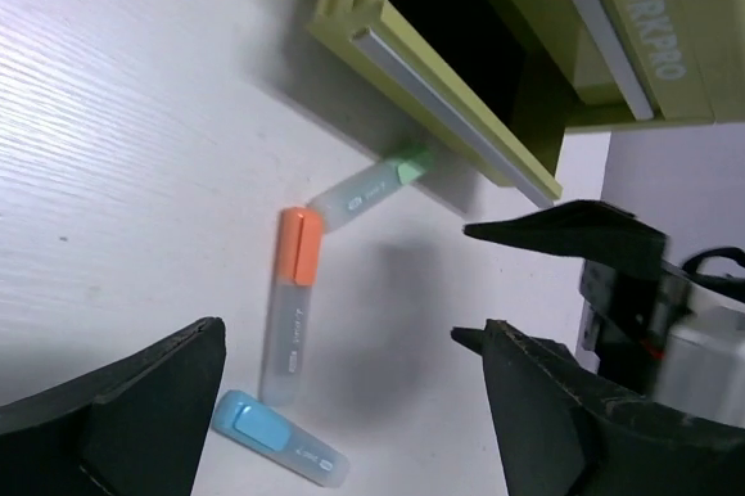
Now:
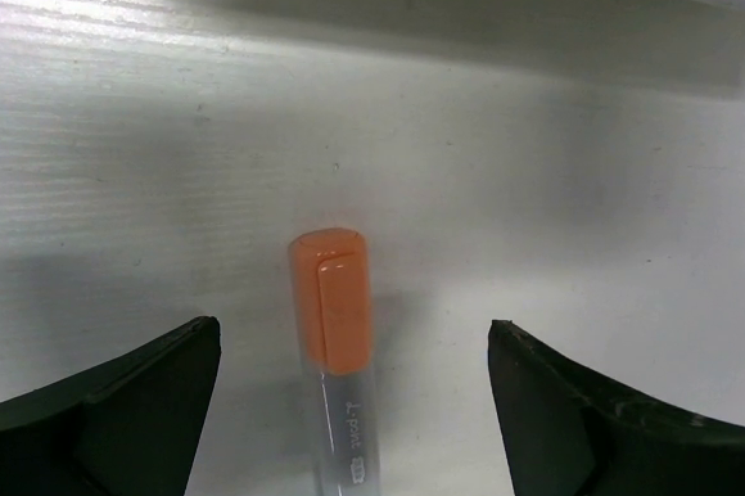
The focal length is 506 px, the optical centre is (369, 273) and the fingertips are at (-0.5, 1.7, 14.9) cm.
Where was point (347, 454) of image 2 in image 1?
[289, 347]
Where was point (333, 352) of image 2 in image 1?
[300, 268]
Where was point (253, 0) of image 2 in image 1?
[292, 90]
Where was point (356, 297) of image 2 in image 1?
[315, 246]
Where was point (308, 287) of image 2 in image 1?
[293, 230]
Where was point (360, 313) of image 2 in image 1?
[315, 257]
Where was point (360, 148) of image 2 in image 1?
[319, 175]
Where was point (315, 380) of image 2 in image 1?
[280, 293]
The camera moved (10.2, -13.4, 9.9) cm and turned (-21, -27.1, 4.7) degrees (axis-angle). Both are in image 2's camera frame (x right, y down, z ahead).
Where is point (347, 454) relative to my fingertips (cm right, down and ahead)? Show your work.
Same point in image 1: (289, 347)
Lens distortion: small
With the camera's turn undone = (289, 347) rotated by (21, 27.1, -4.7) degrees = (536, 151)
Parallax in y = 151 − 454 = -303 px
Pixels from centre = 151 − 273 = -122 px
Depth = (focal length × move down − pixels from centre × move ahead) / parallax = (506 × (-13.4) − (-122) × 9.9) / (-303) = (-6780.4 − (-1207.8)) / (-303) = -5572.6 / (-303) = 18.4 cm
Right of the camera = (x − centre x) × depth / focal length = (347 − 369) × 18.4 / 506 = -0.8 cm
Down from the camera = (y − centre y) × depth / focal length = (454 − 273) × 18.4 / 506 = 6.6 cm
From the fingertips = (right, down, depth) − fingertips = (-0.8, 6.6, 18.4) − (-0.5, 1.7, 14.9) = (-0.3, 4.9, 3.5) cm
Between the fingers? no
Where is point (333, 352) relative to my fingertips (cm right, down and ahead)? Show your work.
Same point in image 1: (300, 268)
Lens distortion: small
With the camera's turn undone = (300, 268) rotated by (21, 27.1, -4.7) degrees = (545, 60)
Parallax in y = 60 − 352 = -292 px
Pixels from centre = 60 − 273 = -213 px
Depth = (focal length × move down − pixels from centre × move ahead) / parallax = (506 × (-13.4) − (-213) × 9.9) / (-292) = (-6780.4 − (-2108.7)) / (-292) = -4671.7 / (-292) = 16.0 cm
Right of the camera = (x − centre x) × depth / focal length = (333 − 369) × 16.0 / 506 = -1.1 cm
Down from the camera = (y − centre y) × depth / focal length = (352 − 273) × 16.0 / 506 = 2.5 cm
From the fingertips = (right, down, depth) − fingertips = (-1.1, 2.5, 16.0) − (-0.5, 1.7, 14.9) = (-0.6, 0.8, 1.1) cm
Between the fingers? maybe
